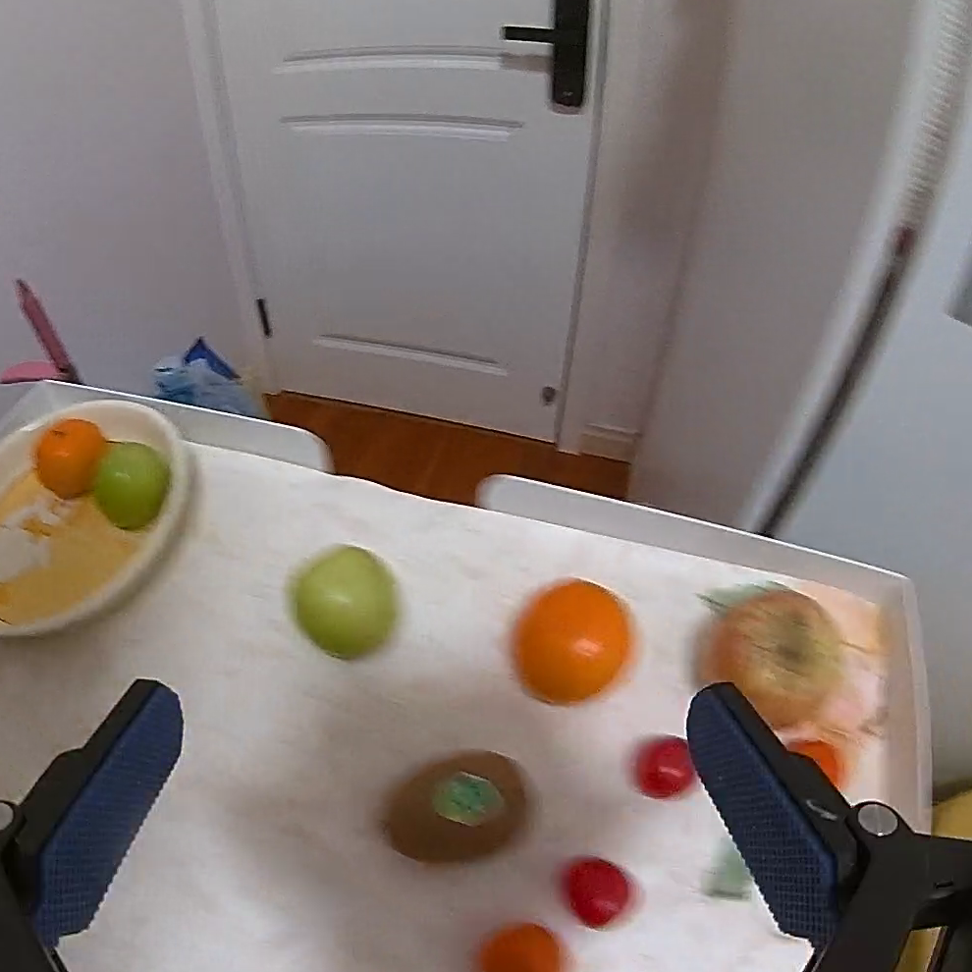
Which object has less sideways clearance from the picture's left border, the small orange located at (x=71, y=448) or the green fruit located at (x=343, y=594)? the small orange
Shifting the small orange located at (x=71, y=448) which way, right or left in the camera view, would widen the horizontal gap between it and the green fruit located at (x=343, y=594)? left
